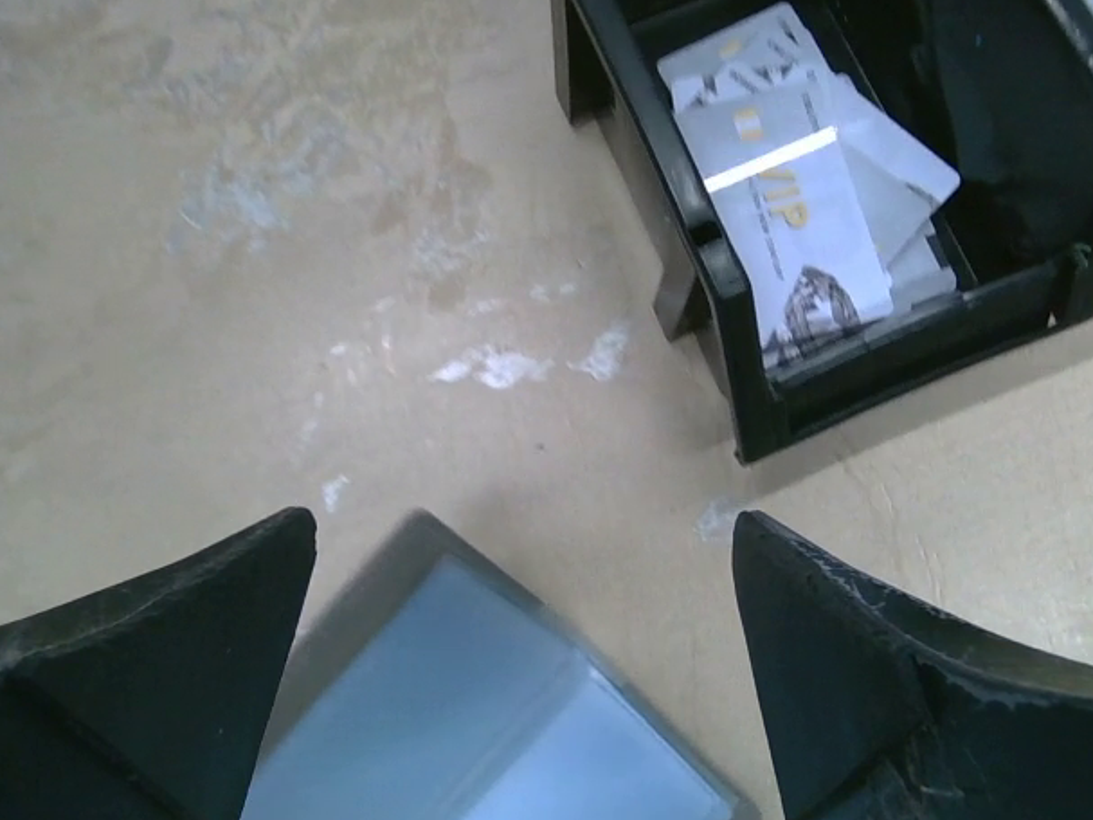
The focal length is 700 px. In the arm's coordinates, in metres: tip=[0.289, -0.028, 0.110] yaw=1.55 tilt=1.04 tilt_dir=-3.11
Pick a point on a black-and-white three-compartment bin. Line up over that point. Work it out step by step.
Black-and-white three-compartment bin: pixel (996, 69)
Spot straight below the gripper: (558, 539)
Offset right in the picture ≈ 0.134 m
Offset up in the picture ≈ 0.135 m
Picture right, in the arm's axes = (cos(yaw), sin(yaw)) = (cos(1.55), sin(1.55)) = (0.021, 1.000)
Picture up, in the arm's axes = (-sin(yaw), cos(yaw)) = (-1.000, 0.021)
Move = offset right × picture right + offset up × picture up = 0.134 × (0.021, 1.000) + 0.135 × (-1.000, 0.021) = (-0.132, 0.137) m
Target = tip + move = (0.289, -0.028) + (-0.132, 0.137) = (0.157, 0.109) m
Length of the move = √((-0.132)² + 0.137²) = 0.190 m
Lined up before moving (within 0.02 m)? 0.190 ≥ 0.02, so no
